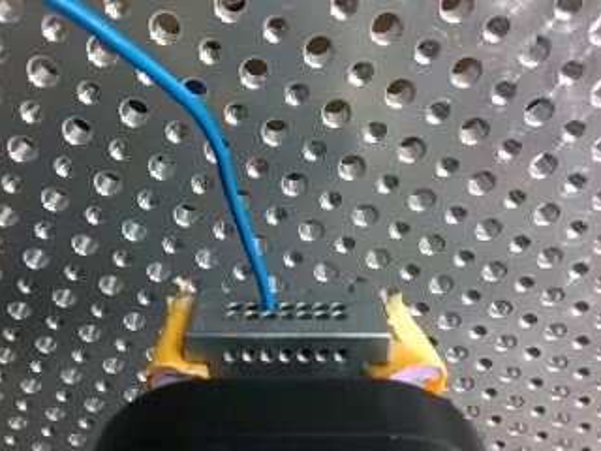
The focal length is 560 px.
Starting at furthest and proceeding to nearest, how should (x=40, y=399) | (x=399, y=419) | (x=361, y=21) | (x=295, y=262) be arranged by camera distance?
(x=40, y=399)
(x=295, y=262)
(x=361, y=21)
(x=399, y=419)

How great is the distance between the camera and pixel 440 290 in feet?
0.73

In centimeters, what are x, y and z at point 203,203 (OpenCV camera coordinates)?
(-3.4, -0.8, 19.6)

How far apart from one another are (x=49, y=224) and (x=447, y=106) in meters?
0.14

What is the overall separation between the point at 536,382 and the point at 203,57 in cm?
20.1

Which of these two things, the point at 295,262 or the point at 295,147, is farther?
the point at 295,262

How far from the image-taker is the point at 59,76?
0.556ft

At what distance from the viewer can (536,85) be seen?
178 mm

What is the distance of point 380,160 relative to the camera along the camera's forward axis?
0.19 metres

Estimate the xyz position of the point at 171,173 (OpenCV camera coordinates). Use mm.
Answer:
(-43, -17, 189)

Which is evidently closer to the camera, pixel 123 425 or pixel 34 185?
pixel 123 425

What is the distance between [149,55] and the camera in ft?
0.55

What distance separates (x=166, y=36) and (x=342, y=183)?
0.07 meters

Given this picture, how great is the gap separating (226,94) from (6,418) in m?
0.19

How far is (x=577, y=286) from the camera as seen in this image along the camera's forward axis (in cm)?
22.4

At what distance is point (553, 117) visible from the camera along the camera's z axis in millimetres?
184

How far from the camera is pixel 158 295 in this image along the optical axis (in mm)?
218

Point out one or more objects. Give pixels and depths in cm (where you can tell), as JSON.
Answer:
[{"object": "blue cable", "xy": [224, 170]}, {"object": "connector", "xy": [290, 333], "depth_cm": 11.2}]
